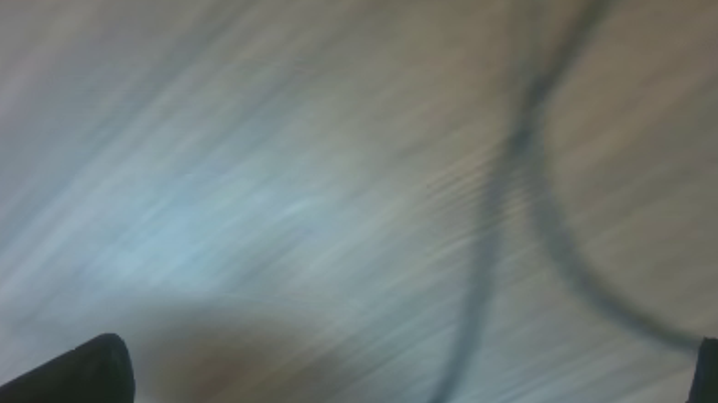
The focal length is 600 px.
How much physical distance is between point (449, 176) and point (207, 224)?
127mm

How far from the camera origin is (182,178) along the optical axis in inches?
12.17

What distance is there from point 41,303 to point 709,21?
370mm

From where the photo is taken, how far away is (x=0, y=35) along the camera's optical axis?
329mm

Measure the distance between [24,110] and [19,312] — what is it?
0.118 meters

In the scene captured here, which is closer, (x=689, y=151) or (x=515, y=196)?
(x=689, y=151)

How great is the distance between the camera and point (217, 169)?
301 millimetres

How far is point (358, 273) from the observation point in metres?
0.287

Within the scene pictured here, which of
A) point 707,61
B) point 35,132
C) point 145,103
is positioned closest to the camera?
point 707,61

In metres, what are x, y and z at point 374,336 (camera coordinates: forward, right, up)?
(0.292, 0.008, -0.064)

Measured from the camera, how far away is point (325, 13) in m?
0.263

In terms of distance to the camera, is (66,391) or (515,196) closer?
(66,391)

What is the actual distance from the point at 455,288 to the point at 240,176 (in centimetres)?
11.6

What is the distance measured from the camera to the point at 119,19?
11.83 inches

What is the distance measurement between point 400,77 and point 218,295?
0.148 meters

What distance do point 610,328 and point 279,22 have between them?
20.0cm

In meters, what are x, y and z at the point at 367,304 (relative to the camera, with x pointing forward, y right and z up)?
(0.289, 0.005, -0.049)

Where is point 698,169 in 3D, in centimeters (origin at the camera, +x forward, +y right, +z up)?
(22.3, 13.5, 1.2)

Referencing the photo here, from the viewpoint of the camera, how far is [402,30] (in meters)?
0.252

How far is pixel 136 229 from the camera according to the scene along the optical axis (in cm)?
32.6

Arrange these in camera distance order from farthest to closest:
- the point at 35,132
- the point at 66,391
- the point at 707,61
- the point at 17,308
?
the point at 17,308, the point at 35,132, the point at 707,61, the point at 66,391

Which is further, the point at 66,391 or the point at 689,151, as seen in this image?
the point at 689,151

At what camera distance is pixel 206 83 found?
292 millimetres
